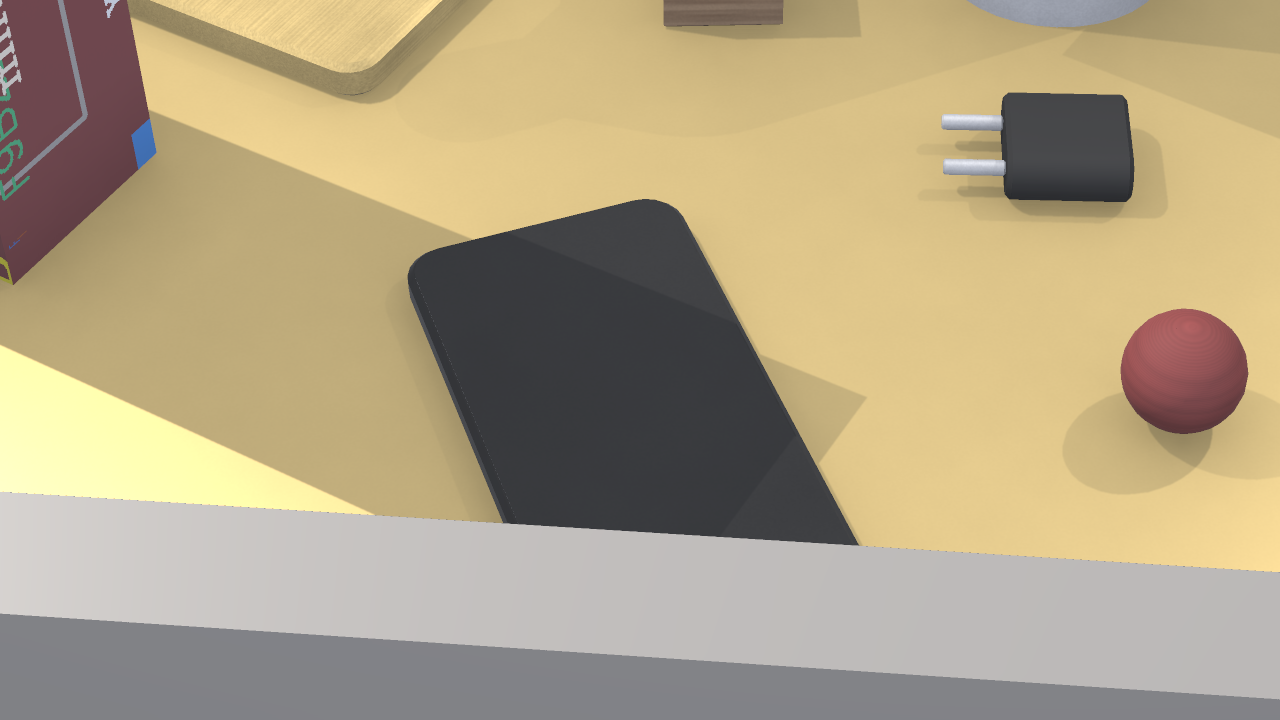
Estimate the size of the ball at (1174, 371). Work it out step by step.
Physical span ≈ 3.0 cm
Edges: (1121, 371), (1247, 371)
Span in the image = 1247 - 1121 = 126 px
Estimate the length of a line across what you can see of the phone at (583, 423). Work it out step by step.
Physical span ≈ 7.8 cm
Edges: (480, 466), (755, 352)
Span in the image = √((755 - 480)² + (466 - 352)²) = 298 px
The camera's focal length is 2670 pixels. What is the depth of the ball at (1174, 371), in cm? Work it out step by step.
Depth = focal length · physical span / span in the image = 2670 · 3.0 / 126 = 63.6 cm
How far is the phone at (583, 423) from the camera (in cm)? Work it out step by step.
Depth = focal length · physical span / span in the image = 2670 · 7.8 / 298 = 69.9 cm
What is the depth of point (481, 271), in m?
0.70
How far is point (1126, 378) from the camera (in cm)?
66.0
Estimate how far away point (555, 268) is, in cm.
70.5
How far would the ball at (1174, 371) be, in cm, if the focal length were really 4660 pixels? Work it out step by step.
Depth = focal length · physical span / span in the image = 4660 · 3.0 / 126 = 111.0 cm
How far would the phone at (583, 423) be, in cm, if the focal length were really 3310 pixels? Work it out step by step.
Depth = focal length · physical span / span in the image = 3310 · 7.8 / 298 = 86.6 cm
